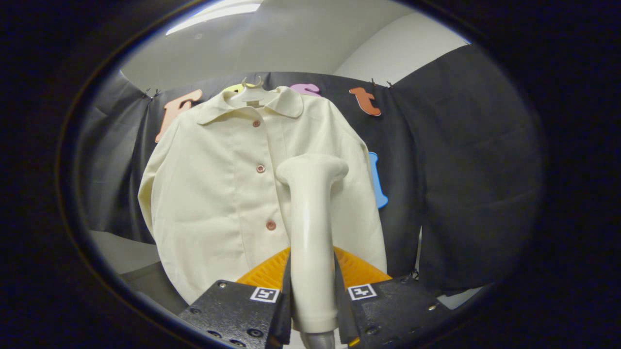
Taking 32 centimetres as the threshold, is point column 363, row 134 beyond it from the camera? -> yes
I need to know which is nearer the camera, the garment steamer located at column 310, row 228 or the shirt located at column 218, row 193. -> the garment steamer
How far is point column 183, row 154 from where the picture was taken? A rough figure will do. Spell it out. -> twenty centimetres
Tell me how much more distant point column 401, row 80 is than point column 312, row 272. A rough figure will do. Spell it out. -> seventy-nine centimetres
